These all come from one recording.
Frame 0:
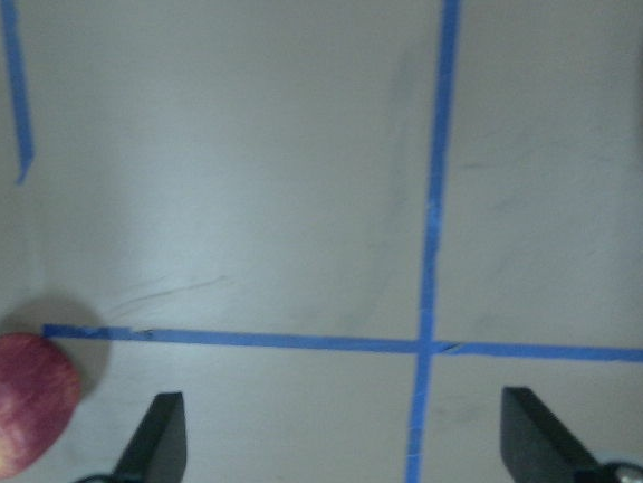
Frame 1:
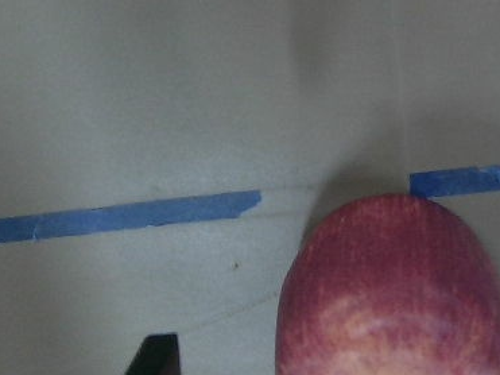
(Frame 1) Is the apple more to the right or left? Right.
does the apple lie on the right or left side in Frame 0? Left.
